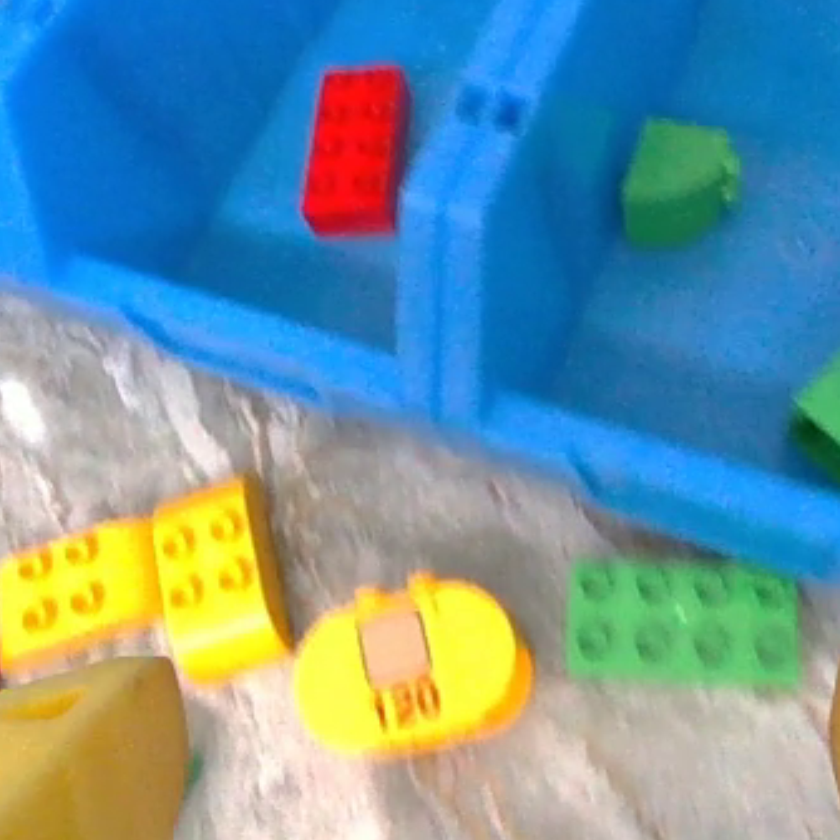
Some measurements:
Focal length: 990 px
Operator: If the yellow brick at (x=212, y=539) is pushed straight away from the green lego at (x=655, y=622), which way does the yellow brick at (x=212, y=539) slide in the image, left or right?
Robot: Left
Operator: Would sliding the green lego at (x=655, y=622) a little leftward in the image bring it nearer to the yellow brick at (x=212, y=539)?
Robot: Yes
